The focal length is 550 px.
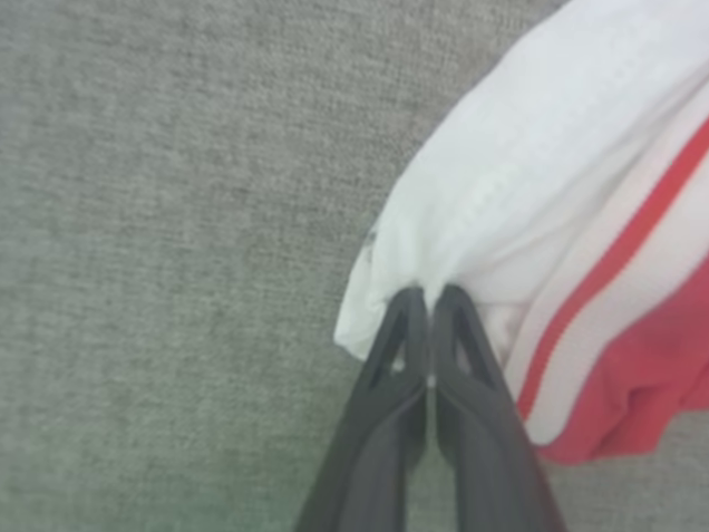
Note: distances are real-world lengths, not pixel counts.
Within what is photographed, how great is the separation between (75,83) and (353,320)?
71mm

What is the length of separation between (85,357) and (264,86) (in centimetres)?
6.3

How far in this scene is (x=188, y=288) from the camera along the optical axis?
0.372 feet

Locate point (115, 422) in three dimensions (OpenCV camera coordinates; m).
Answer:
(-0.047, 0.031, 0.116)

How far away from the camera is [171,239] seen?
113mm

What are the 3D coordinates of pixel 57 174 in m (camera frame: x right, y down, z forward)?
(-0.057, -0.018, 0.115)

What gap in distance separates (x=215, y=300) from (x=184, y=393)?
0.064 ft

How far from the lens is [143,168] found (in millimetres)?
114

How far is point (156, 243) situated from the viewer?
0.11m

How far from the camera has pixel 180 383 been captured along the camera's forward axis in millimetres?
114

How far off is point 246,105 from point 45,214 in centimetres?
4.4

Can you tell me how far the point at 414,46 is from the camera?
11.0 centimetres

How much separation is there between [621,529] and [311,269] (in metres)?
0.09

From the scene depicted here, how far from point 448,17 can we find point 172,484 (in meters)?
0.11

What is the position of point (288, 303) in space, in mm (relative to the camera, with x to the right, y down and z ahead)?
(-13, 8, 112)

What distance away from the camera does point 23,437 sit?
11.7cm

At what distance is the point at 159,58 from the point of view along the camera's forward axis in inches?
4.46

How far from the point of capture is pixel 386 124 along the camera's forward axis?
0.11m
